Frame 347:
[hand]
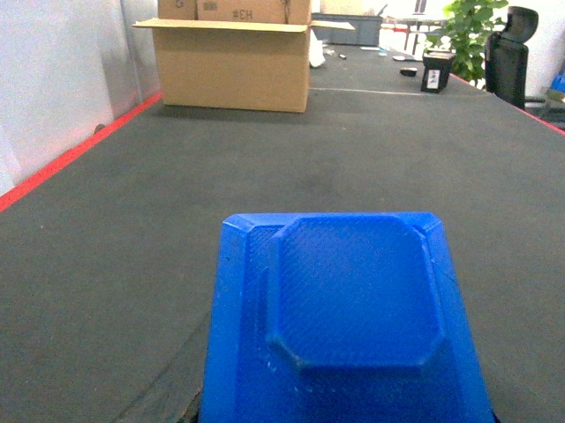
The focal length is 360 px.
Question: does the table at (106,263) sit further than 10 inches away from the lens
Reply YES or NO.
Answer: YES

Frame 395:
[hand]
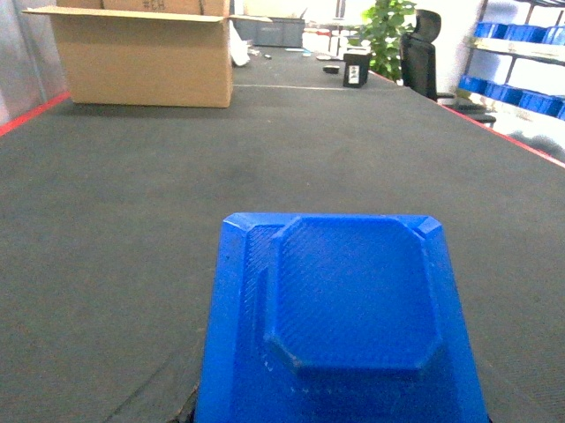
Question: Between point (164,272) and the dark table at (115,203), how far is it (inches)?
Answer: Close to 8.4 inches.

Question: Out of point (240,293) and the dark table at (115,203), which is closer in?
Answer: Point (240,293) is the nearer one.

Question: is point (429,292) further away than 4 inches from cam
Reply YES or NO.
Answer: NO

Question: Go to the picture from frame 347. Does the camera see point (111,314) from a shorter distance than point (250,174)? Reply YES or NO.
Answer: YES

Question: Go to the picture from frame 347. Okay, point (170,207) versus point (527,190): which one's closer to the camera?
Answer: Looks like point (170,207).

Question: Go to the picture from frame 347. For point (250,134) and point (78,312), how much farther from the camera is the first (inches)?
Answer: by 21.3 inches

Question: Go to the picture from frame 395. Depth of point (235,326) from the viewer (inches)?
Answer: 2.6 inches, roughly.

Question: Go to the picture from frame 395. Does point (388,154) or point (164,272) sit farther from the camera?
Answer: Point (388,154), I'd say.

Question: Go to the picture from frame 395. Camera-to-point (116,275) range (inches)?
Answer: Estimated at 16.8 inches.

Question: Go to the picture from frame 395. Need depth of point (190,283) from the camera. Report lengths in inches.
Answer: 16.6 inches or so.

